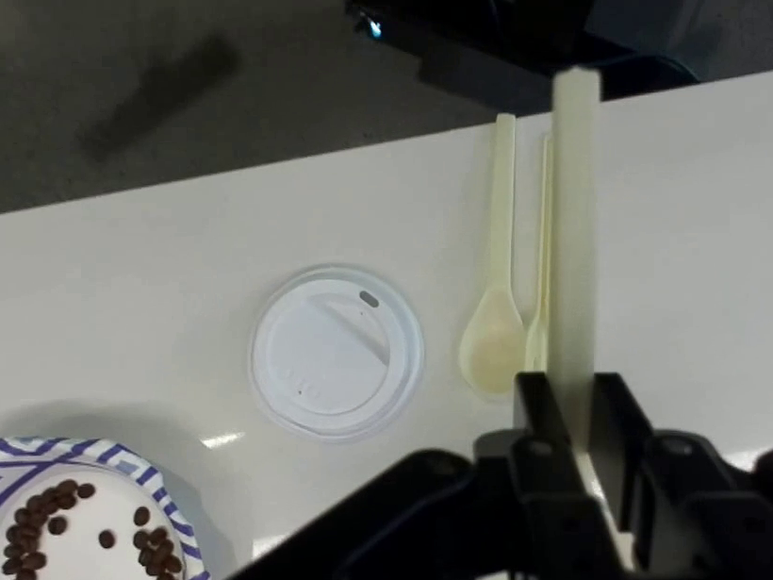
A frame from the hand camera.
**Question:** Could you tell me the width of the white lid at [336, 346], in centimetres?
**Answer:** Approximately 8.6 cm.

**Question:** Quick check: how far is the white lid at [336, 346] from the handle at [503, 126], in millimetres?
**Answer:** About 143 mm, straight-line.

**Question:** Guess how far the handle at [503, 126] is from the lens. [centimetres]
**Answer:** About 36.1 cm.

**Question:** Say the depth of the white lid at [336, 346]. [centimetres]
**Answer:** Around 34.8 cm.

